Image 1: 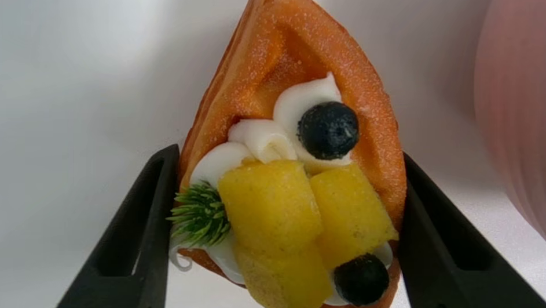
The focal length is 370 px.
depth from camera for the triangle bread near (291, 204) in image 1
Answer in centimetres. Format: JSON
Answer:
{"value_cm": 8.3}
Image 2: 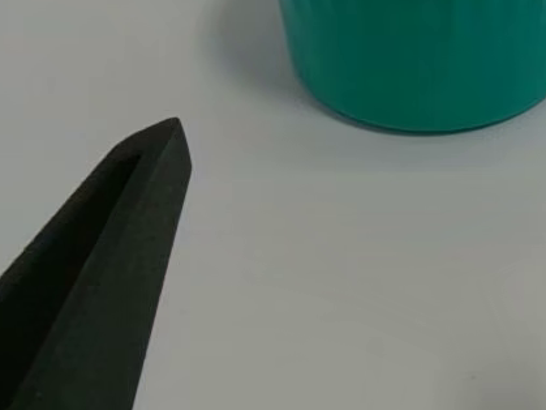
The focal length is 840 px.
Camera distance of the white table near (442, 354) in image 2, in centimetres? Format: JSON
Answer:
{"value_cm": 21.4}
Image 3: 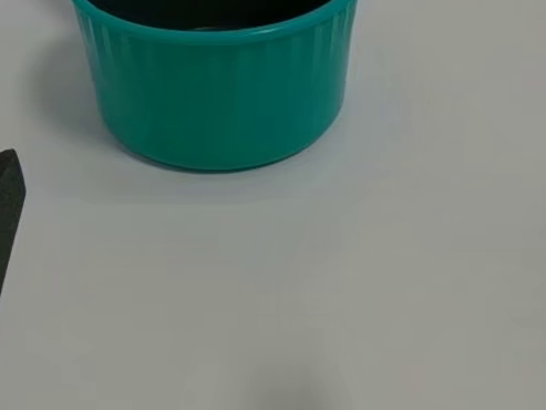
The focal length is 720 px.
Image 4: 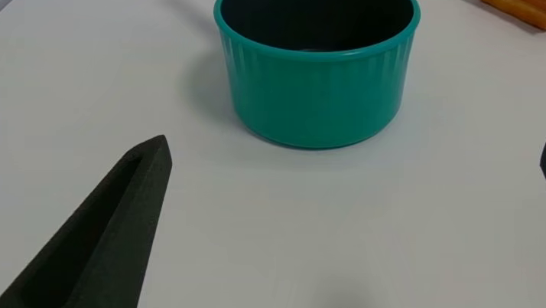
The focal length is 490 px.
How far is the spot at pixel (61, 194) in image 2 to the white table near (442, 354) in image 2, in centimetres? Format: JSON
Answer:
{"value_cm": 13.5}
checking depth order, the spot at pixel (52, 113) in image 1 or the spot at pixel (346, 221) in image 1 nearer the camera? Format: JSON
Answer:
{"value": "spot at pixel (346, 221) in image 1"}
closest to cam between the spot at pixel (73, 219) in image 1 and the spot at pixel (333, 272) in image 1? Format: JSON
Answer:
{"value": "spot at pixel (333, 272) in image 1"}
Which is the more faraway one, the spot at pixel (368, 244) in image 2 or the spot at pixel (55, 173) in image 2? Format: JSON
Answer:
{"value": "spot at pixel (55, 173) in image 2"}
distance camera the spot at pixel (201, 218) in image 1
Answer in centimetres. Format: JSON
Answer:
{"value_cm": 8.9}
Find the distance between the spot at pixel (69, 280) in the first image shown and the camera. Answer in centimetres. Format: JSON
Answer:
{"value_cm": 14.1}
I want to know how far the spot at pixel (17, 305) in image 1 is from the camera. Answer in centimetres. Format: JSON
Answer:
{"value_cm": 14.0}
